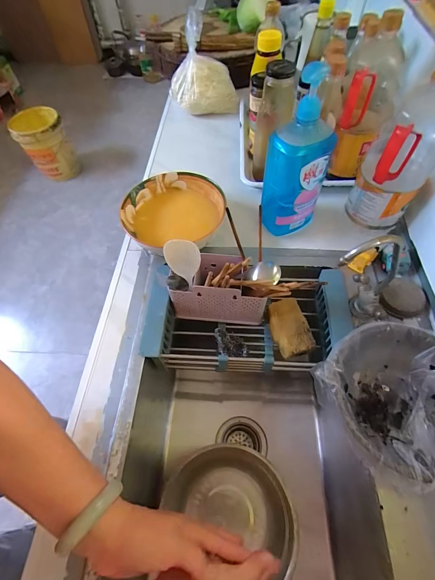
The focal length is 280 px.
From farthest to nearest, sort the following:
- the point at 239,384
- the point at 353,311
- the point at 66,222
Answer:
the point at 66,222, the point at 239,384, the point at 353,311

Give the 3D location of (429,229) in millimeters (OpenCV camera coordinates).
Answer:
(390, -111, 518)

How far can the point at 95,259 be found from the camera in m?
1.548

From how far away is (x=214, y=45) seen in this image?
35.61 inches

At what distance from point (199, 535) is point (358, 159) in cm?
71.2

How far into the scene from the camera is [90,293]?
1375 mm

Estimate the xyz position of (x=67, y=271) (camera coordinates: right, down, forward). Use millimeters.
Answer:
(-821, -100, 1547)

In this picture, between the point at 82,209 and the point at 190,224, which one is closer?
the point at 190,224

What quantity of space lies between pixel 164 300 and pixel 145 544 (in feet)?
1.135

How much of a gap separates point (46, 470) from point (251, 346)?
0.376 m

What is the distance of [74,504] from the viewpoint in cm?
26.4

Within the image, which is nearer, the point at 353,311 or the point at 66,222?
the point at 353,311

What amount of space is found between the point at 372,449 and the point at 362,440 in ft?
0.044

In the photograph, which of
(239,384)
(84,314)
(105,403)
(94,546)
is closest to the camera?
(94,546)

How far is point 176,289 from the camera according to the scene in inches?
19.85

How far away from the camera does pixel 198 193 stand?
2.138ft

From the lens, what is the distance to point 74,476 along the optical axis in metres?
0.273

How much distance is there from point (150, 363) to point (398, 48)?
2.824ft

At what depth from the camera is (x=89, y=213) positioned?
1.716 meters

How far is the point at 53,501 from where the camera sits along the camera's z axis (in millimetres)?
262

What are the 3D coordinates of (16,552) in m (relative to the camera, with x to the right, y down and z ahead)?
(-0.390, 0.510, 0.547)

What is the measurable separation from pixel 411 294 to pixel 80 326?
1298mm

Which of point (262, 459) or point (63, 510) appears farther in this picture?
point (262, 459)
